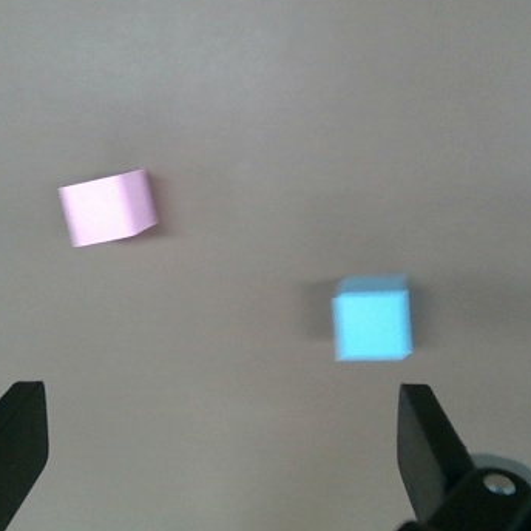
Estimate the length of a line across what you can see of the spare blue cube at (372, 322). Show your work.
Actual span ≈ 7.7 cm
Opposite edges: (370, 277), (374, 360)
Apparent span = √((374 - 370)² + (360 - 277)²) = 83 px
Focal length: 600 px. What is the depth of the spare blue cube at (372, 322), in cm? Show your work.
Depth = focal length × actual span / apparent span = 600 × 7.7 / 83 = 55.7 cm
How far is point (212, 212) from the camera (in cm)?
61.5
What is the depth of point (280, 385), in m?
0.626
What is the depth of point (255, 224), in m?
0.608
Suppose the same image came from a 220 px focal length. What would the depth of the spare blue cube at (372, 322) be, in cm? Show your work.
Depth = focal length × actual span / apparent span = 220 × 7.7 / 83 = 20.4 cm
